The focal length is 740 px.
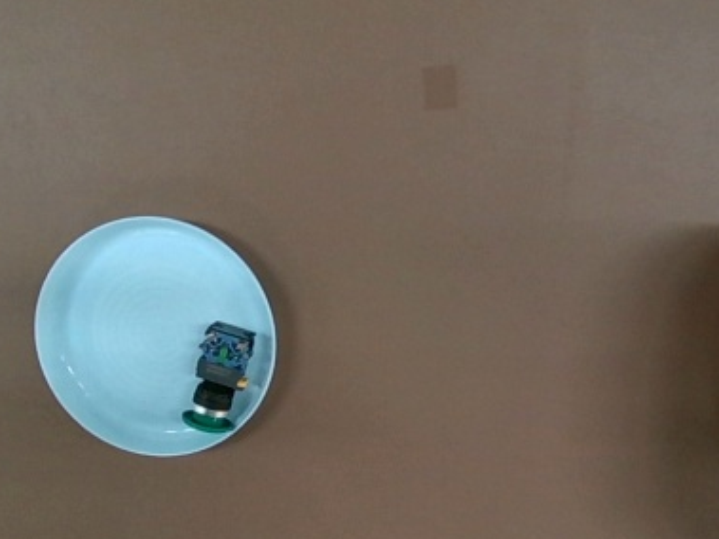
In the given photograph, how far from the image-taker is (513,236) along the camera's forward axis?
54.2cm

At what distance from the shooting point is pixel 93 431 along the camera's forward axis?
56.8 centimetres

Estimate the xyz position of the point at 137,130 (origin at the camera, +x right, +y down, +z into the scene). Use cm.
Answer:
(-16.3, -10.2, 55.5)

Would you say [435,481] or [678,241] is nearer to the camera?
[678,241]

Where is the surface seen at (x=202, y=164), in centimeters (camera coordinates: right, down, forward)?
(-11.6, -7.7, 55.4)

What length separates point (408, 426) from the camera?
567 mm

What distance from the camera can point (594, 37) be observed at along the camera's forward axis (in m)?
0.52

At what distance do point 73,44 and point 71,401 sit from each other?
26.7cm

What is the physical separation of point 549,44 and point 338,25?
0.487 feet

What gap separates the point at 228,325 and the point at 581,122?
0.30 m

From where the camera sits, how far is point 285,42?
53.9cm

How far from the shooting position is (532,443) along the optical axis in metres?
0.56

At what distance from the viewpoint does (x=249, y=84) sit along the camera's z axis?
1.786ft

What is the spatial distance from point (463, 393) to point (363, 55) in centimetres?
26.0

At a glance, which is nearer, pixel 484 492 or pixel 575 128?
pixel 575 128

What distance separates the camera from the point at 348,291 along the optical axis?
558mm

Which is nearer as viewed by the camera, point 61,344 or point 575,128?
point 575,128

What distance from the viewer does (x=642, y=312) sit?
54.2 centimetres

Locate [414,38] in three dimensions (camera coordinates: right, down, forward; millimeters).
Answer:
(39, -161, 531)

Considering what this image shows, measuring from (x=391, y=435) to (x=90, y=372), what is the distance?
0.24m

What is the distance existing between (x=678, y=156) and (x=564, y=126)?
3.33 inches
